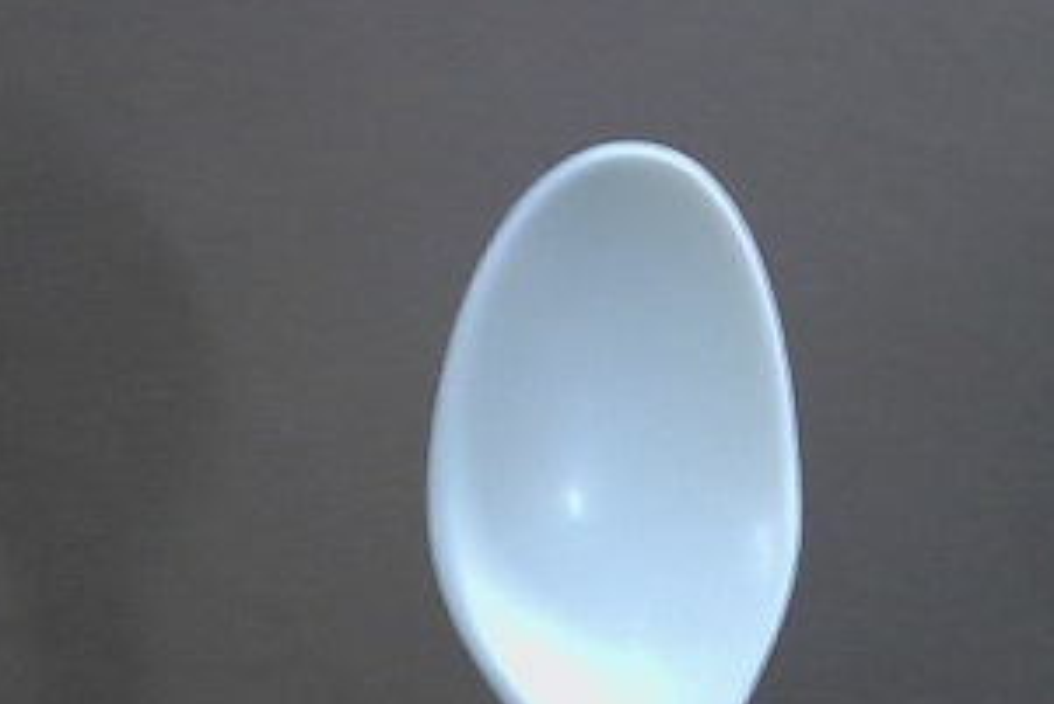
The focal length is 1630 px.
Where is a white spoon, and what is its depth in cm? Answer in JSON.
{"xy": [614, 425], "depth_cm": 15.4}
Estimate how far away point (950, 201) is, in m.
0.236
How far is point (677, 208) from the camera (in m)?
0.161
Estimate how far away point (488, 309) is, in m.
0.158
